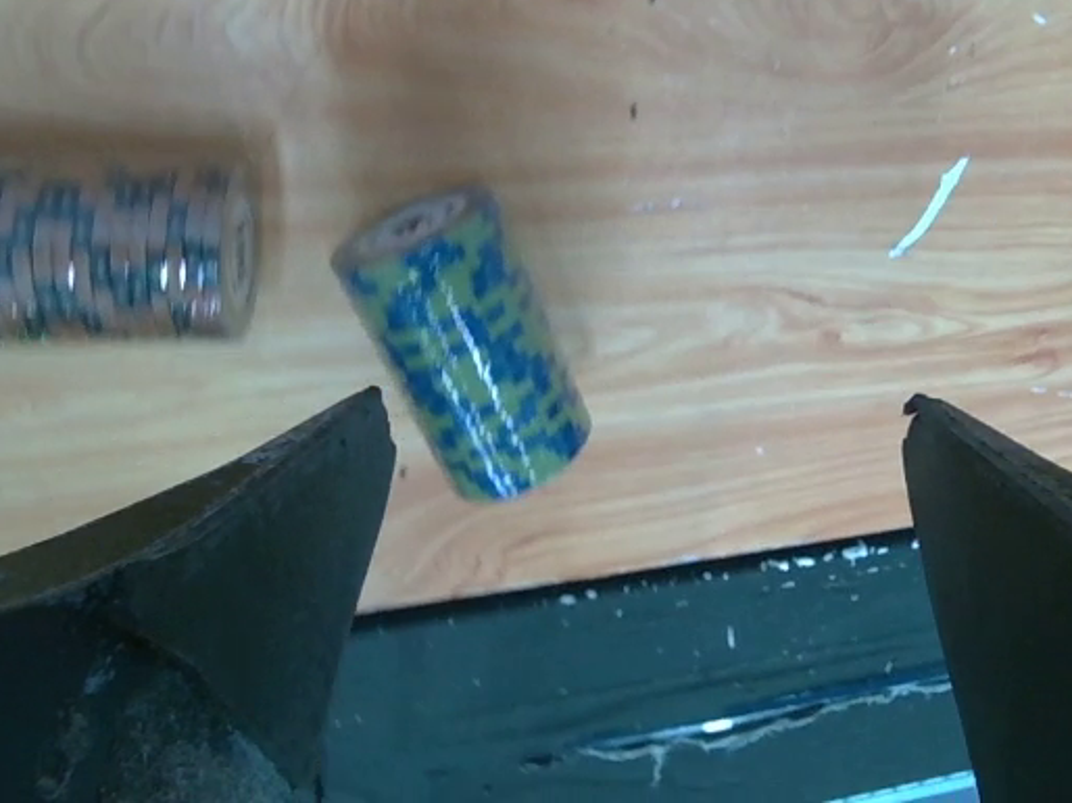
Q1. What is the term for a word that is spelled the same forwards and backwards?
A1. Such a word is called a palindrome.

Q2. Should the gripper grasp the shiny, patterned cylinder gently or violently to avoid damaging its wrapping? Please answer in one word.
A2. Gently

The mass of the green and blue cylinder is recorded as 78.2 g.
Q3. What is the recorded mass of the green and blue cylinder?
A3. It is 78.2 g.

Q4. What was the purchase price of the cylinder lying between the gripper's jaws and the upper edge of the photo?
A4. The photo cannot show its price.

Q5. Roughly how long would you say the green-blue roll at <466, 349> is, in mm? Digits only.
A5. 73

Q6. width of the green-blue roll at <466, 349>, in mm? Digits only.
A6. 36

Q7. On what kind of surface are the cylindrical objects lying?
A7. They are lying on a light brown surface with a wood-grain pattern.

